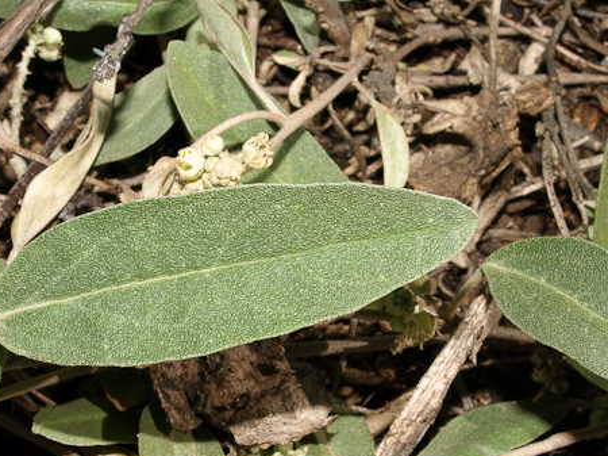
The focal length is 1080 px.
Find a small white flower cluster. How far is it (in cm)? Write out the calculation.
Pixel: (219, 164)
Endpoints: (173, 181), (270, 149)
Span in the image = sqrt((270 - 173)^2 + (181 - 149)^2) = 102 px
Real span ≈ 1.0 cm
Depth = focal length * real span / span in the image = 1080 * 1.0 / 102 = 10.6 cm
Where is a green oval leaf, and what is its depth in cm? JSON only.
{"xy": [216, 269], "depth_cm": 9.5}
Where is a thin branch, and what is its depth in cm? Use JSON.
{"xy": [433, 390], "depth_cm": 11.1}
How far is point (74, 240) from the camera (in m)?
0.095
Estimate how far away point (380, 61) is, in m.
0.130
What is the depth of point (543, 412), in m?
0.117
